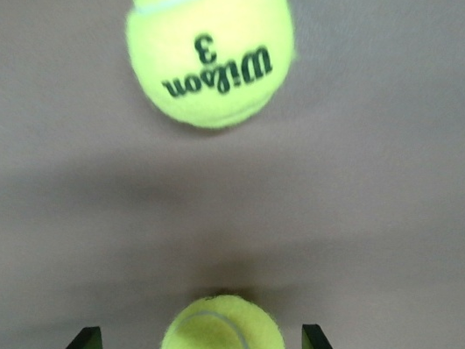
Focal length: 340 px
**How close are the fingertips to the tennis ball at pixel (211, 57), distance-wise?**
About 4.8 in straight-line.

